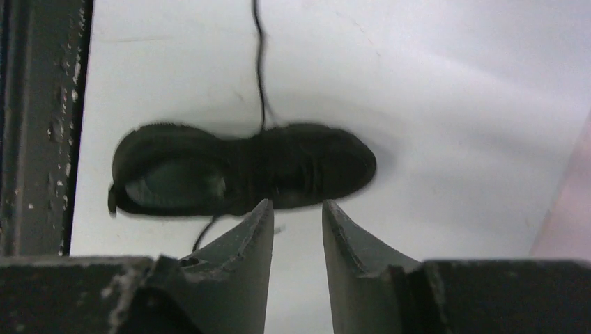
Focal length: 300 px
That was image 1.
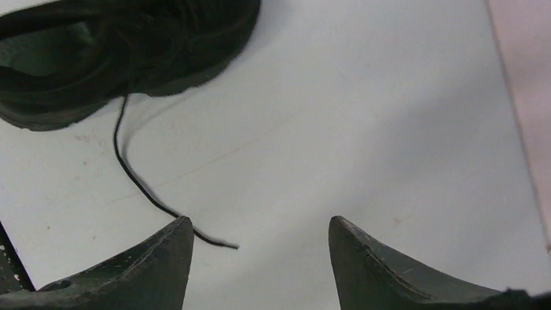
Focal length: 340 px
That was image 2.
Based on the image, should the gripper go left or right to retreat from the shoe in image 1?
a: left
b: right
b
